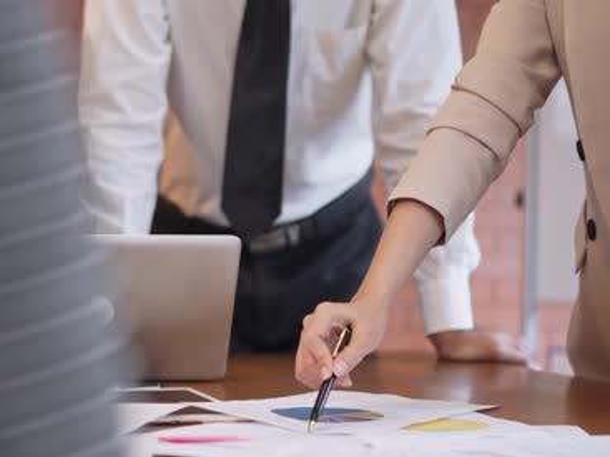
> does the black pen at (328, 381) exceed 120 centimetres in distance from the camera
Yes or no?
Yes.
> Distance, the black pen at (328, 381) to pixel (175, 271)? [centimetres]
31.4 centimetres.
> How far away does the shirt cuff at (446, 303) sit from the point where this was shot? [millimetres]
3312 millimetres.
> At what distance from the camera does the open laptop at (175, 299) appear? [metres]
2.814 metres.
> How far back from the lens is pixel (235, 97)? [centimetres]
353.2 centimetres.
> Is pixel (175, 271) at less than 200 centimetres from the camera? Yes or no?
No.
